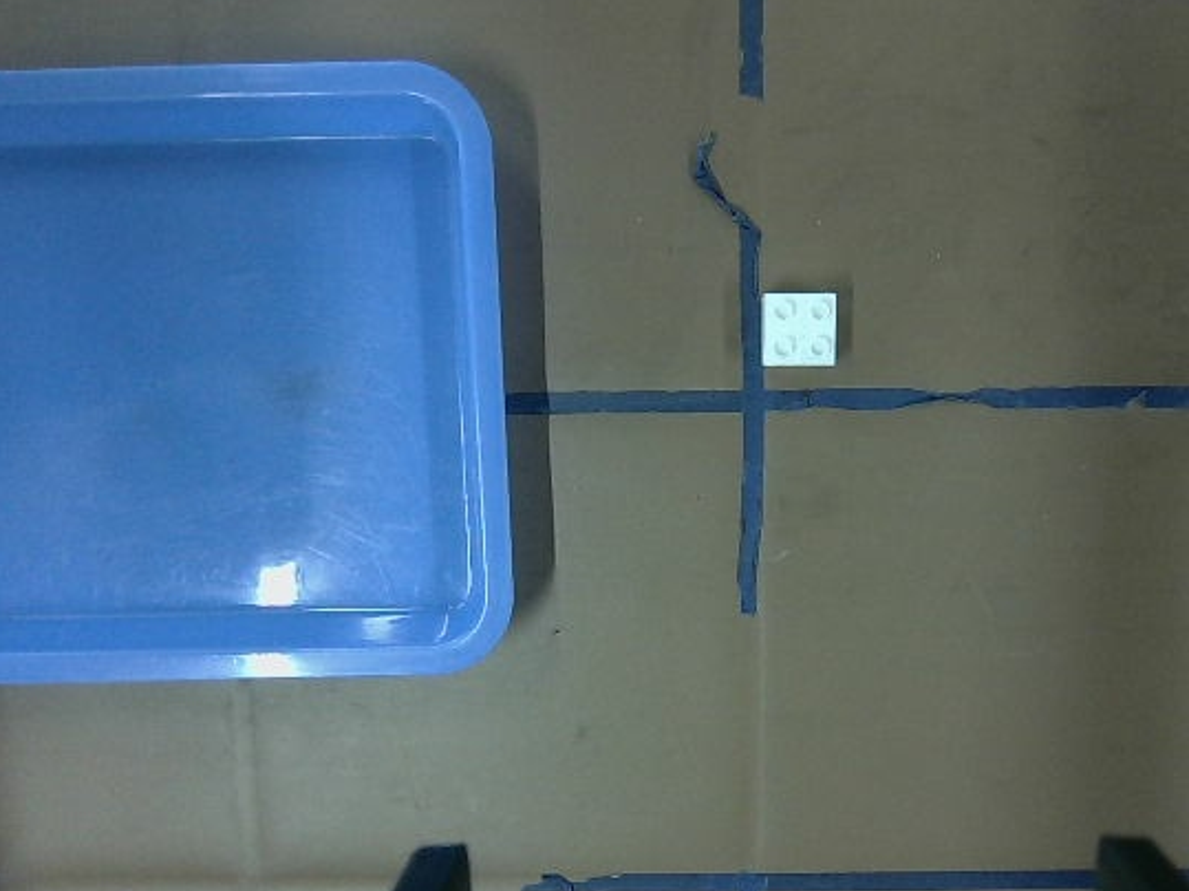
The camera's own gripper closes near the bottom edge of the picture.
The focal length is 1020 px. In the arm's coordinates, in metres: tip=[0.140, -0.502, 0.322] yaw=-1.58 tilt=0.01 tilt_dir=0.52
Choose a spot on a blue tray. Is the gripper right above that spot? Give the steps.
Blue tray: at (248, 404)
Where the gripper would land: (733, 557)
Error right in the picture ≈ -0.224 m
Error up in the picture ≈ 0.076 m
Picture right, in the arm's axes = (cos(yaw), sin(yaw)) = (cos(-1.58), sin(-1.58)) = (-0.009, -1.000)
Picture up, in the arm's axes = (-sin(yaw), cos(yaw)) = (1.000, -0.009)
Move = error right * picture right + error up * picture up = -0.224 * (-0.009, -1.000) + 0.076 * (1.000, -0.009) = (0.078, 0.223) m
New position = tip + move = (0.140, -0.502) + (0.078, 0.223) = (0.218, -0.279) m
Distance to move = sqrt(0.078^2 + 0.223^2) = 0.236 m
Lined up (within 0.02 m)? 0.236 >= 0.02, so no
